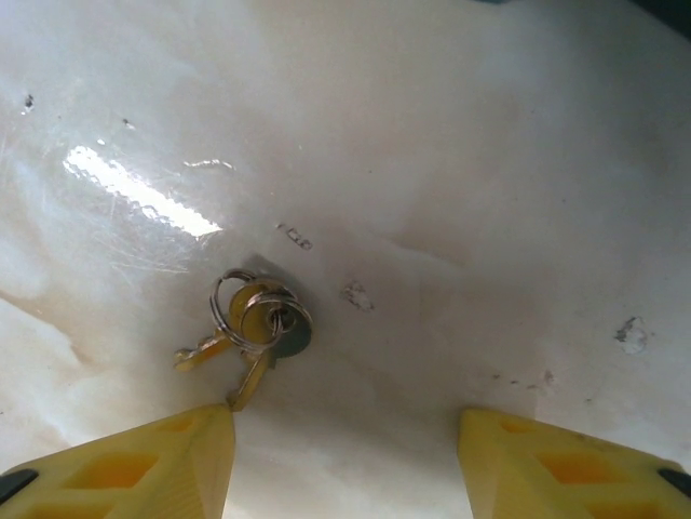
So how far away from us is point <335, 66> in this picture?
6.8 centimeters
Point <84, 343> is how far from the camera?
8.7 centimeters
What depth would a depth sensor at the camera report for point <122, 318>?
8.5 centimeters
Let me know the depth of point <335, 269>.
8.0 centimeters
